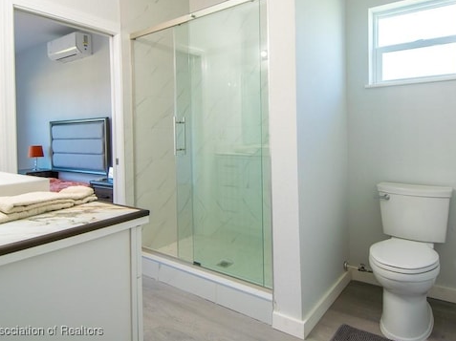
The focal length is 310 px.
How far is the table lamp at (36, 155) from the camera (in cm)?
451.2
